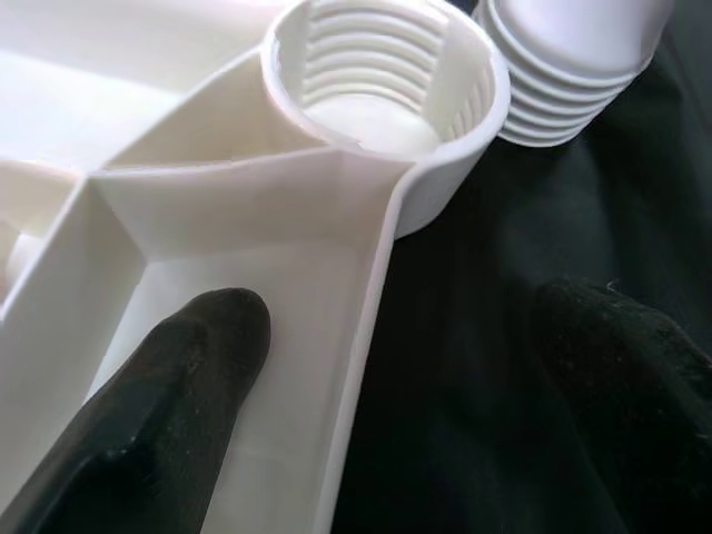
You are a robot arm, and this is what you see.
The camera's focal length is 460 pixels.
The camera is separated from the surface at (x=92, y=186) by 8.3cm.
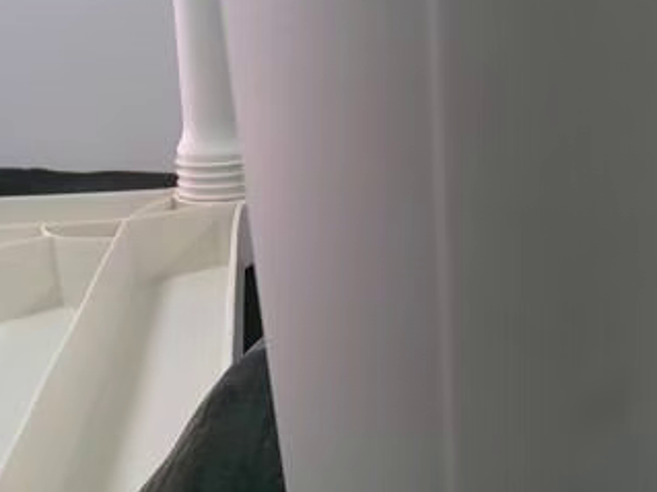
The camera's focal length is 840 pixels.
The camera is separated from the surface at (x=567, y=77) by 4.9cm.
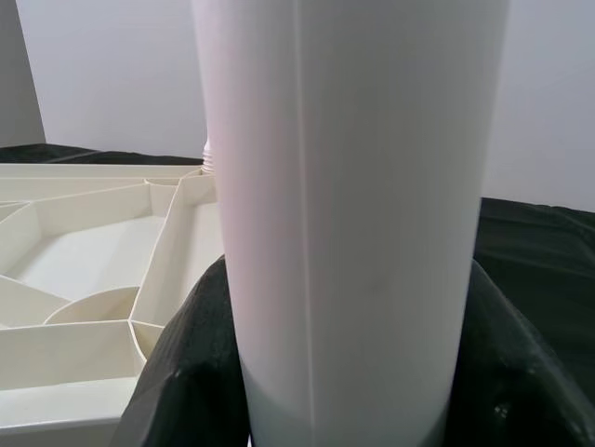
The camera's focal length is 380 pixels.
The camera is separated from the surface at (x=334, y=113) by 5.0cm.
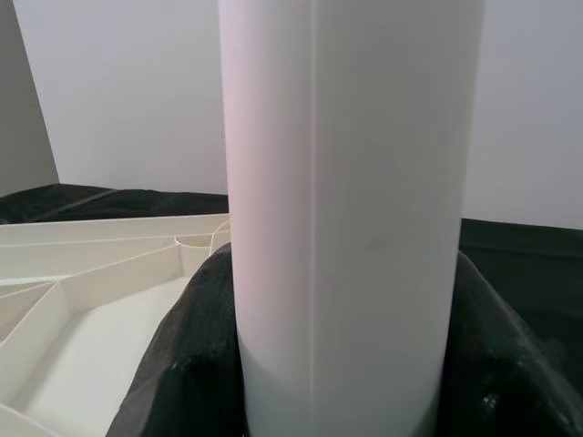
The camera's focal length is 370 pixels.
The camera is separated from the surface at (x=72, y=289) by 27.9cm.
